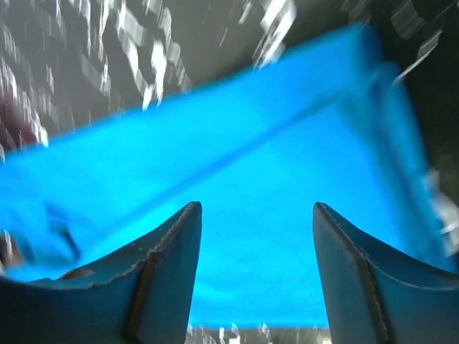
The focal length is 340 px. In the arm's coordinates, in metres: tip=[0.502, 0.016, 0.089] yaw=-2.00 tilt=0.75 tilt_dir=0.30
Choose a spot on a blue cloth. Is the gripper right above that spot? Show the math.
Blue cloth: at (275, 139)
Spot straight below the gripper: (321, 162)
Error right in the picture ~ -0.032 m
Error up in the picture ~ 0.011 m
Picture right, in the arm's axes = (cos(yaw), sin(yaw)) = (cos(-2.00), sin(-2.00)) = (-0.416, -0.909)
Picture up, in the arm's axes = (-sin(yaw), cos(yaw)) = (0.909, -0.416)
Move = error right * picture right + error up * picture up = -0.032 * (-0.416, -0.909) + 0.011 * (0.909, -0.416) = (0.023, 0.025) m
New position = tip + move = (0.502, 0.016) + (0.023, 0.025) = (0.525, 0.041) m
Distance to move = sqrt(0.023**2 + 0.025**2) = 0.034 m
Lined up (within 0.02 m)? 0.034 >= 0.02, so no
